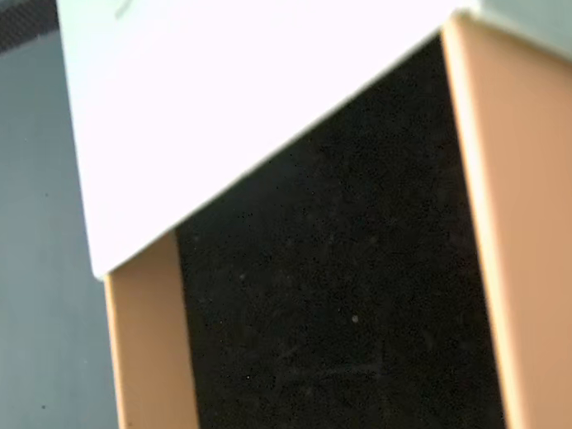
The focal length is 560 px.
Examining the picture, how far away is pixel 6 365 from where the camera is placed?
325 millimetres

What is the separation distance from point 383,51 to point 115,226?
0.071 m

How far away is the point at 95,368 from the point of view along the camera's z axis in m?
0.219

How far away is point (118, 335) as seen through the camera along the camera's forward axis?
12.5cm

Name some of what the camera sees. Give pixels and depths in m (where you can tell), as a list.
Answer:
- drawer (555, 308)
- sleeve (290, 11): 0.073 m

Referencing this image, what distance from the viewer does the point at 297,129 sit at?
7.2 centimetres

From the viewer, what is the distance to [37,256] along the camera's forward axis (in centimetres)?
27.6

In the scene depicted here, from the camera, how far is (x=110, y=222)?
0.381ft

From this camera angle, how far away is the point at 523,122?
58mm

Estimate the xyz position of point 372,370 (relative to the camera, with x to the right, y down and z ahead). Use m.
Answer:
(0.015, 0.025, 0.092)

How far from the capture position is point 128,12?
10.6 centimetres

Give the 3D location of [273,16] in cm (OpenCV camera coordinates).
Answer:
(-0.1, -2.3, 7.6)
